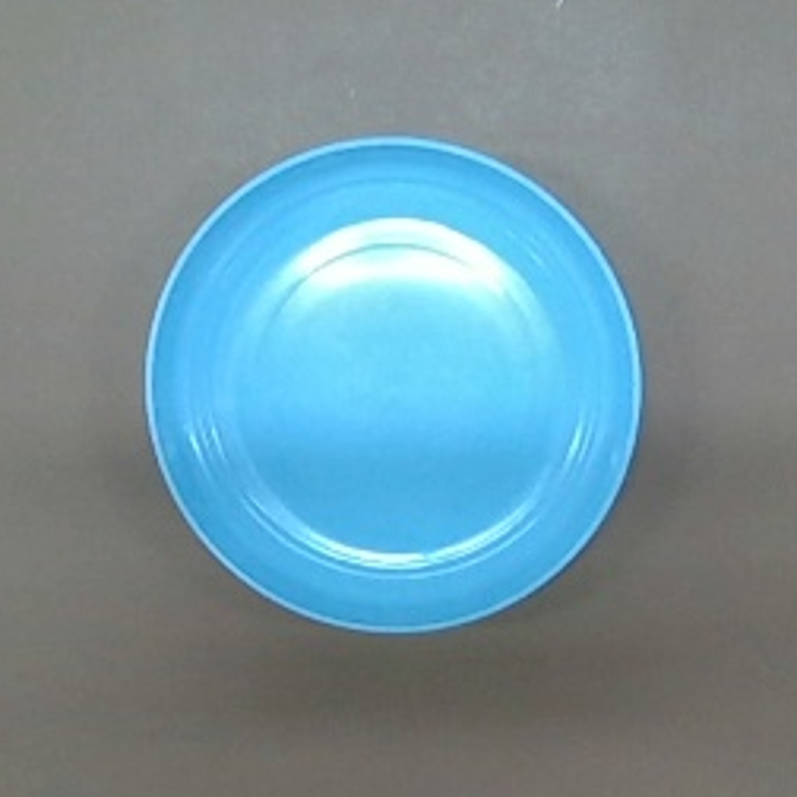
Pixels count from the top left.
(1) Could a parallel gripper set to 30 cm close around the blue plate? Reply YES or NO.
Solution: YES.
